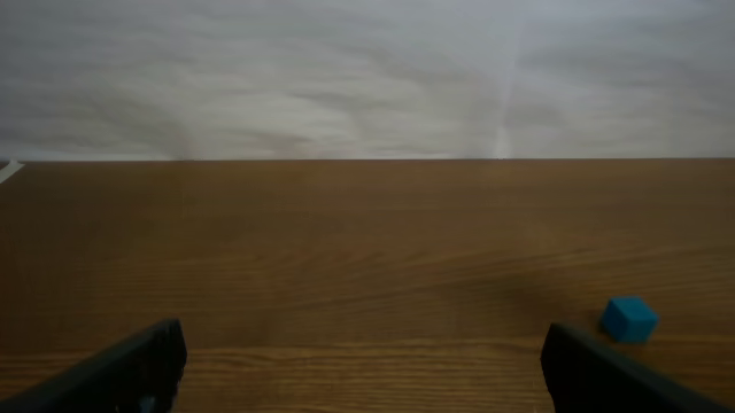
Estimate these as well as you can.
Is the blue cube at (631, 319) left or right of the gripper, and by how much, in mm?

Right 212mm

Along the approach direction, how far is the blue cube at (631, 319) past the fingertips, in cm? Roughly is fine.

17cm

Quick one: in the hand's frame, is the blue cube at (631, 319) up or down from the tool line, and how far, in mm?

Down 143mm

